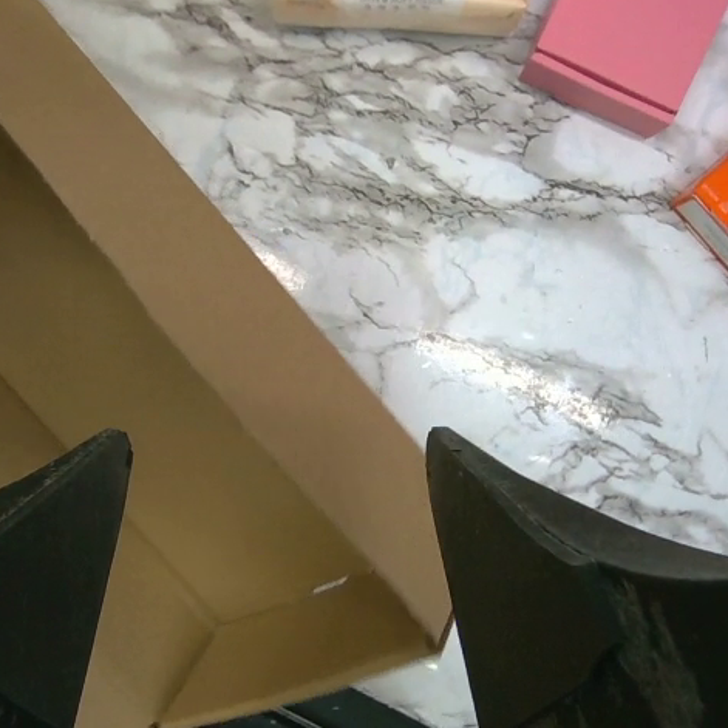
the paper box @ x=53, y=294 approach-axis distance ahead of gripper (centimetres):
13.1
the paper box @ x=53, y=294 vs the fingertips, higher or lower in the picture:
higher
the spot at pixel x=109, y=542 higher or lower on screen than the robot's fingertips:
lower
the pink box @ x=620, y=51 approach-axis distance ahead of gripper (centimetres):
24.2
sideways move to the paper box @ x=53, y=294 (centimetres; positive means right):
-11.1
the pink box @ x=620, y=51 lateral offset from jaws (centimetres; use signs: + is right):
+17.5
